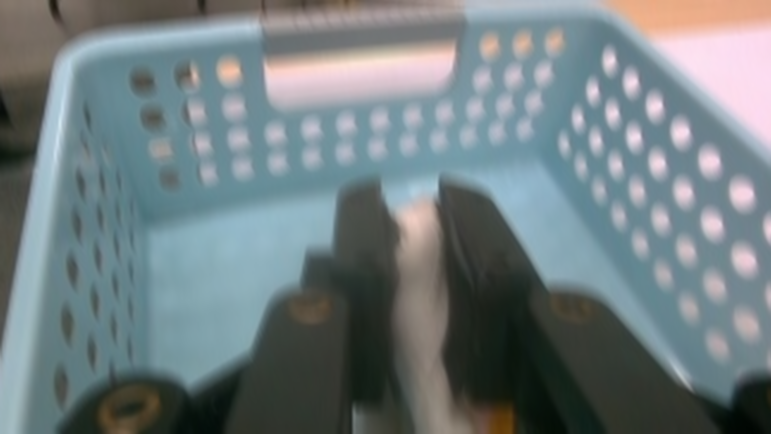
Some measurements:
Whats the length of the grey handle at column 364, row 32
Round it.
Approximately 0.08m.
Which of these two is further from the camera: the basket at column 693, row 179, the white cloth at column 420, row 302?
It's the basket.
